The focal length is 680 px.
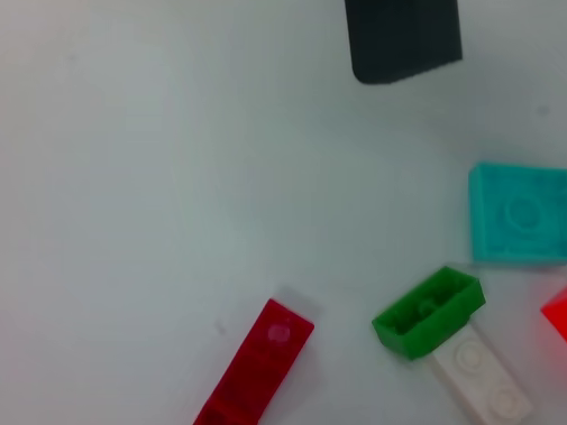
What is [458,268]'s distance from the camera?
0.22 m

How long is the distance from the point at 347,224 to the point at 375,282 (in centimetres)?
2.1

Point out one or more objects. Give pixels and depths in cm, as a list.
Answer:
- teal block (519, 213): 21.9 cm
- white block (482, 382): 20.1 cm
- dark red bar (247, 387): 19.2 cm
- green block (429, 311): 20.5 cm

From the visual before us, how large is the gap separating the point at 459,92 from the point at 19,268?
0.516 ft

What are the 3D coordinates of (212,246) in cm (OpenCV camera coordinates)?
(-2.2, 1.1, 21.2)

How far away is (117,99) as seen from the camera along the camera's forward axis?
8.80 inches

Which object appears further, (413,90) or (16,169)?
(413,90)

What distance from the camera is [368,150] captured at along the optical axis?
0.23m

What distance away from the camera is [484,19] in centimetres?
25.6

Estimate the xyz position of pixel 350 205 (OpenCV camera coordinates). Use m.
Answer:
(0.022, -0.002, 0.223)

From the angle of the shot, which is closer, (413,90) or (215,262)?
(215,262)

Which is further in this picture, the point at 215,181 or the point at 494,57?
the point at 494,57

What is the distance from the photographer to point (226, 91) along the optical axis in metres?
0.23

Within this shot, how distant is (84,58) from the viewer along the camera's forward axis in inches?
8.92

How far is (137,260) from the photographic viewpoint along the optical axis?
8.17 inches

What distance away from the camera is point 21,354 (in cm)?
19.4
